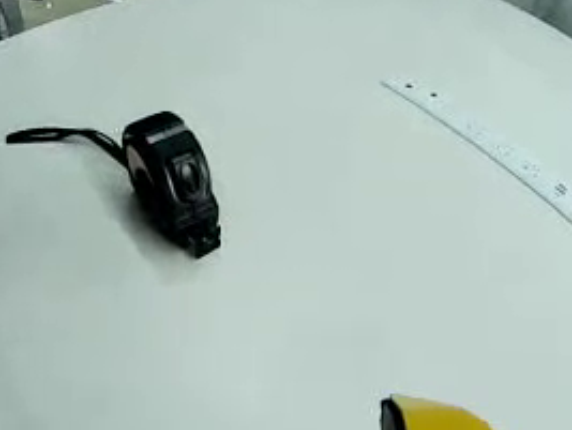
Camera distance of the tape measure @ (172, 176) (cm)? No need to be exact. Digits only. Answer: 31
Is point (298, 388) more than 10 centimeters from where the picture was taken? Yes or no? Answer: Yes.
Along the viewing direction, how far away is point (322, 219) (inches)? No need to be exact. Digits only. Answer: 15
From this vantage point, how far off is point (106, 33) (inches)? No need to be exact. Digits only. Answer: 23
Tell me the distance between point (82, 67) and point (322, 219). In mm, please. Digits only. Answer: 369
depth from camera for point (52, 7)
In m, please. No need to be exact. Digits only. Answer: 2.47
